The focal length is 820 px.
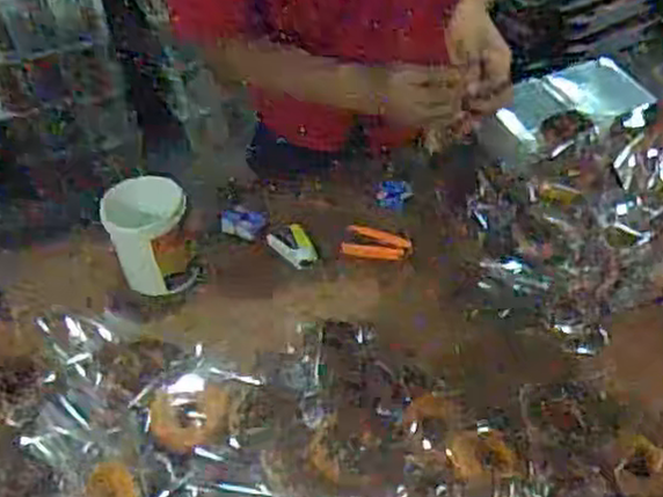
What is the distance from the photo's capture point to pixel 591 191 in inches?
42.30

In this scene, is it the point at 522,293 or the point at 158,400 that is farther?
the point at 522,293

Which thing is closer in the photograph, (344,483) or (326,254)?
(344,483)

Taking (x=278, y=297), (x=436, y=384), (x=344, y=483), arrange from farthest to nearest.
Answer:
(x=278, y=297) → (x=436, y=384) → (x=344, y=483)

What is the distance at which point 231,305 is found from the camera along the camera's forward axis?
3.504ft

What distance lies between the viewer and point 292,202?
3.845ft

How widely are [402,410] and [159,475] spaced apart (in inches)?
10.55

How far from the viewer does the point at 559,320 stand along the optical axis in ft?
3.31

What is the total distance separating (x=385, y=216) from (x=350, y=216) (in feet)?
0.16

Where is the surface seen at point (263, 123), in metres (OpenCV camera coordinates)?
(-0.094, -0.176, 1.197)

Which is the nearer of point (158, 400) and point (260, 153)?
point (158, 400)

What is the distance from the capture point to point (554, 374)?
0.98 meters

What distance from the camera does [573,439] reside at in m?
0.89

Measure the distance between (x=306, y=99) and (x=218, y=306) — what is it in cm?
32.1

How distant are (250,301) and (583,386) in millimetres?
432

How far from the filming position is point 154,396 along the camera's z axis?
92.9cm

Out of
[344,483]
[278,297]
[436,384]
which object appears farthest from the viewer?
[278,297]

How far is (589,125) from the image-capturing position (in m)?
1.13

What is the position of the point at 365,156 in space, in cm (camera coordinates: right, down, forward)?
(4.9, -12.7, 116.6)

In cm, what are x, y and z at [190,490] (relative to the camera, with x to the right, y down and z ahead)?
(-14.6, 25.3, 85.9)

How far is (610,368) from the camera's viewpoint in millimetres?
952

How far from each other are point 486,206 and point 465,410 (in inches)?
13.70

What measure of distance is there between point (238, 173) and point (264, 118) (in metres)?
0.09
